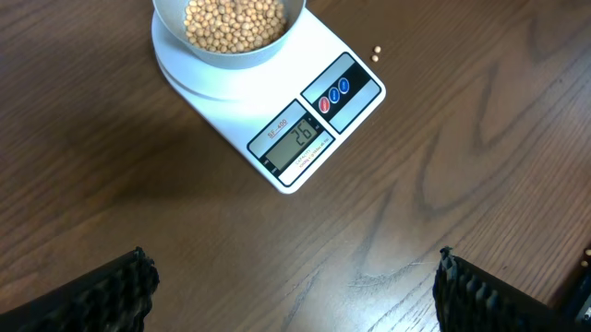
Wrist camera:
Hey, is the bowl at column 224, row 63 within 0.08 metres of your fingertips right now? no
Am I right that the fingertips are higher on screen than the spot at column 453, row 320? Yes.
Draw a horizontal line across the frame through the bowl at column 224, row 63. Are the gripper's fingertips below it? Yes.
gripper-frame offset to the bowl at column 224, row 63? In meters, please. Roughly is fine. It's 0.06 metres left, 0.04 metres up and 0.18 metres forward.
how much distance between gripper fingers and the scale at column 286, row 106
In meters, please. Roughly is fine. It measures 0.21 metres.
